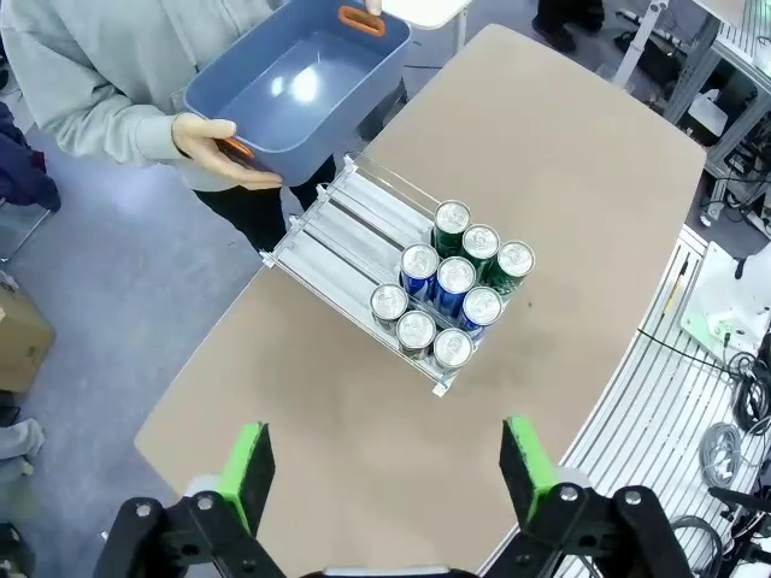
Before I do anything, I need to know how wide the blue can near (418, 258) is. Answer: Around 4.8 cm
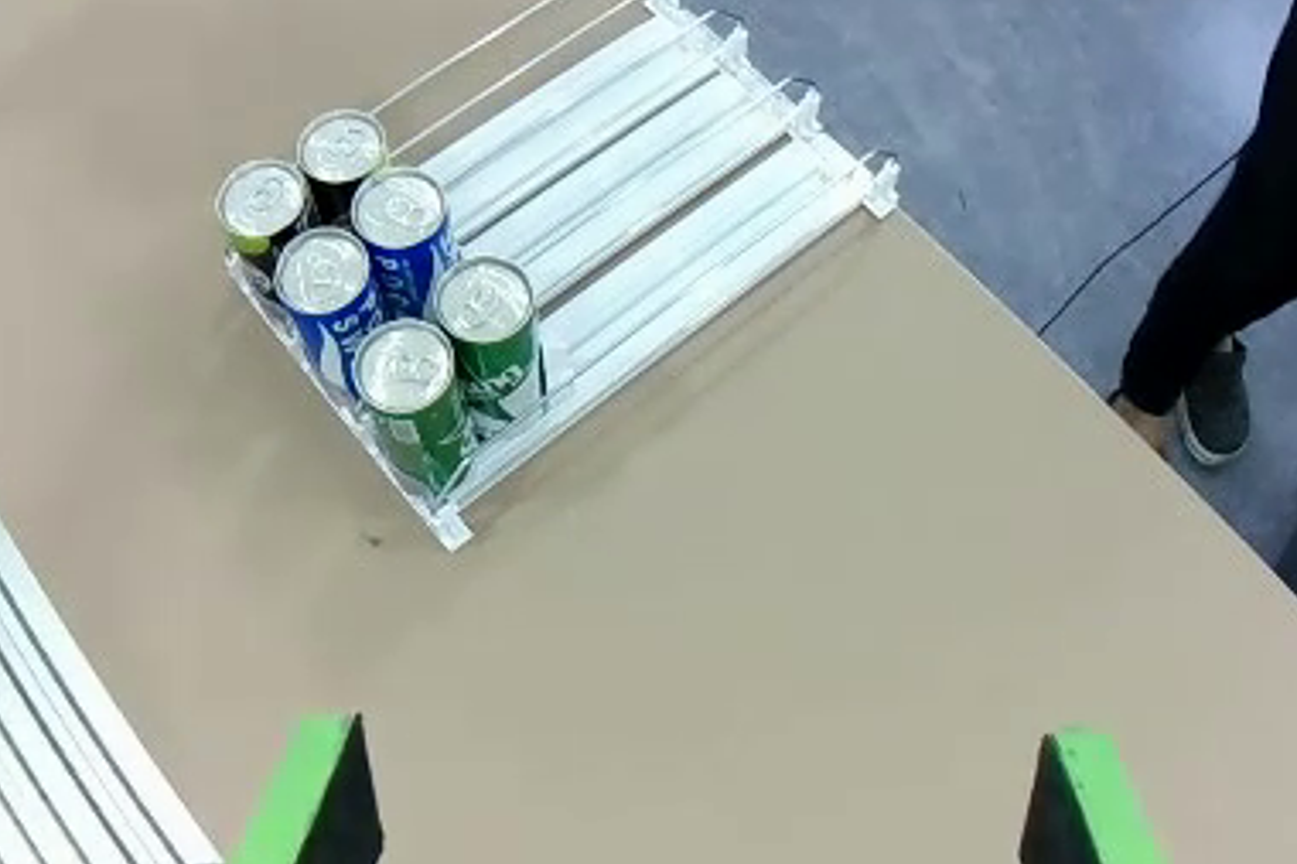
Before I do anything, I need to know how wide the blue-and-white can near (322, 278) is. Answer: Around 4.5 cm
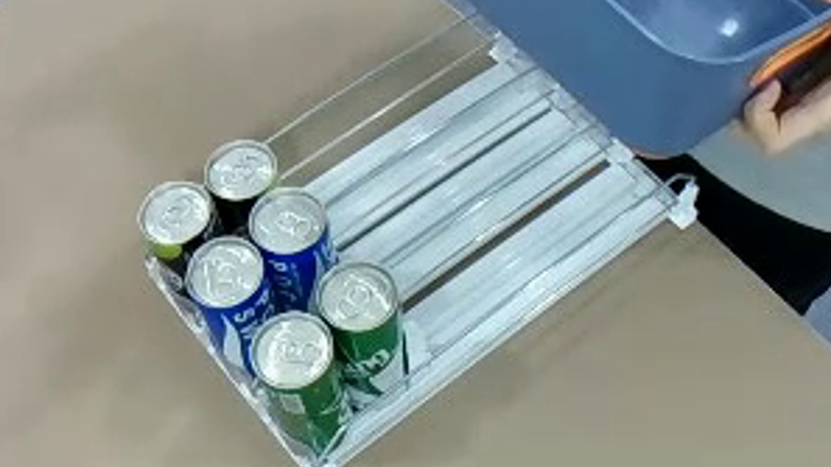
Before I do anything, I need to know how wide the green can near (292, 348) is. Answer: Around 4.8 cm
